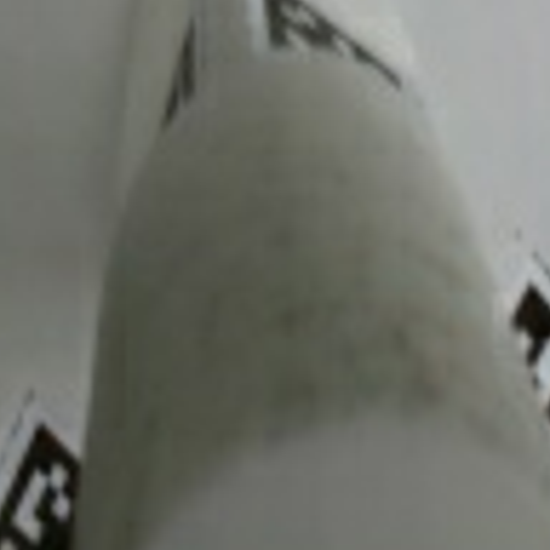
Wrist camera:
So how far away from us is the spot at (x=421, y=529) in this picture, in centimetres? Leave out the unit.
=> 6.4
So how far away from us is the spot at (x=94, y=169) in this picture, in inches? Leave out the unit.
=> 5.9
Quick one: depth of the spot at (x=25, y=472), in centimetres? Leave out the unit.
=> 16.3
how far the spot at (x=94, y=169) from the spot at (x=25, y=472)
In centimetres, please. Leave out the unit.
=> 3.6
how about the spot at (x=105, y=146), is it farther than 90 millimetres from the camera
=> yes
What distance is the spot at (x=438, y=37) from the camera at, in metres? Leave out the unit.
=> 0.150
